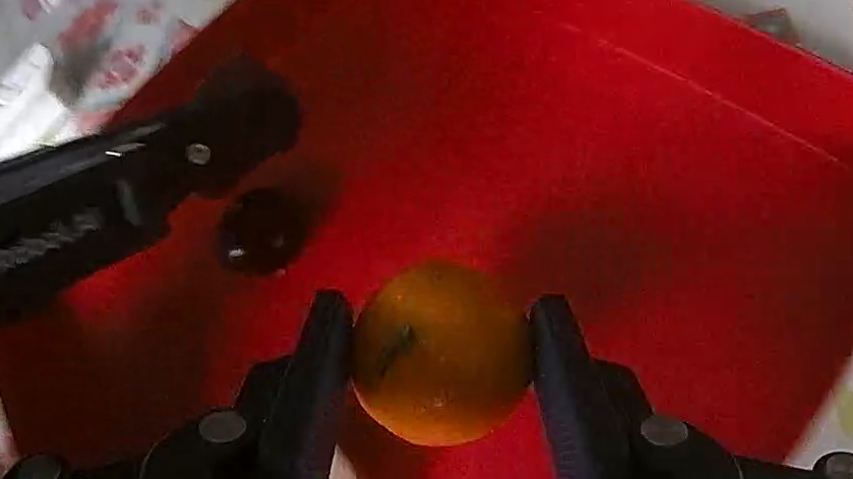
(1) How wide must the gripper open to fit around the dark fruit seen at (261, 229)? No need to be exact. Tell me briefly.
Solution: Somewhere near 3 centimetres.
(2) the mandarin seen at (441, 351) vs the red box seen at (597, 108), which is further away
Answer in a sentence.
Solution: The red box is the more distant one.
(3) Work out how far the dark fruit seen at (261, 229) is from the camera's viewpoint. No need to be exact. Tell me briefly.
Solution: Around 18 centimetres.
